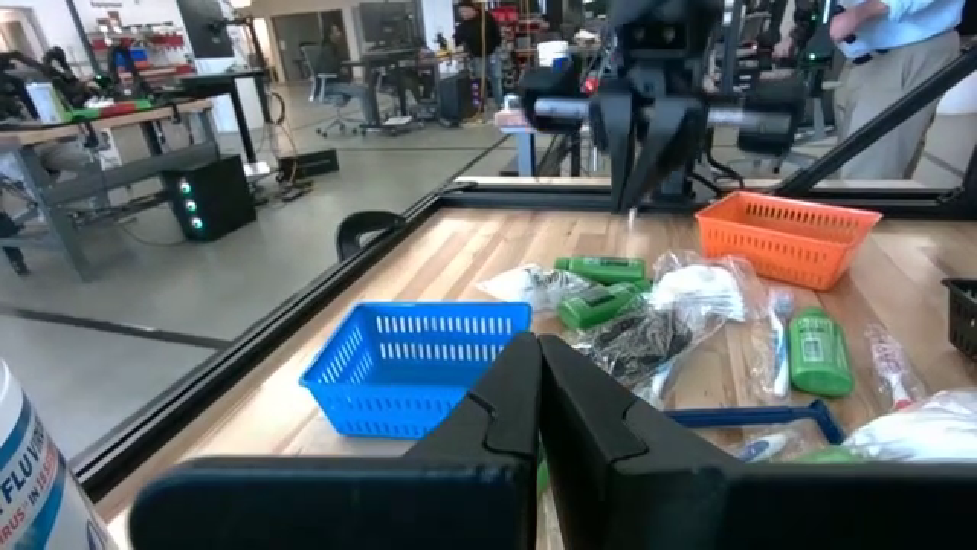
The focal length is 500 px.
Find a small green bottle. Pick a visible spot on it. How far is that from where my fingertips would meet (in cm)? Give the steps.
Where the fingertips would meet: pixel (537, 365), depth ≈ 11.0 cm
Small green bottle: pixel (819, 350), depth ≈ 37.2 cm
Ahead = object depth − fingertip depth = 37.2 − 11.0 = 26.2 cm
Right of the fingertips ≈ 23.8 cm
Down from the fingertips ≈ 3.5 cm
Total distance = √(ahead² + right² + down²) = √(26.2² + 23.8² + 3.5²) = 35.6 cm
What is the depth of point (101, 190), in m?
2.921
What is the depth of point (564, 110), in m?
0.362
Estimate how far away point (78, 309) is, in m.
2.479
